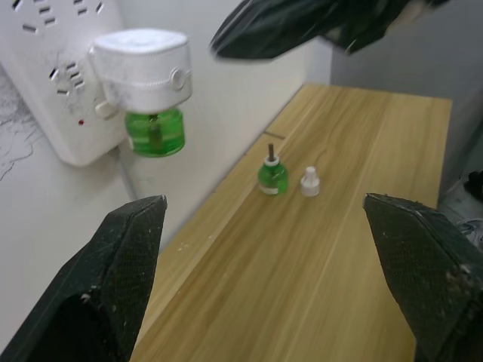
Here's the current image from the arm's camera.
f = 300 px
* **distance between the small white cap and the green bottle:** 263 millimeters.
* **width of the green bottle in scene:** 38 millimeters.
* **the small white cap grip opening:** 26 millimeters.
* **the small white cap maximum length:** 43 millimeters.
* **farther object (the green bottle | the small white cap):** The small white cap.
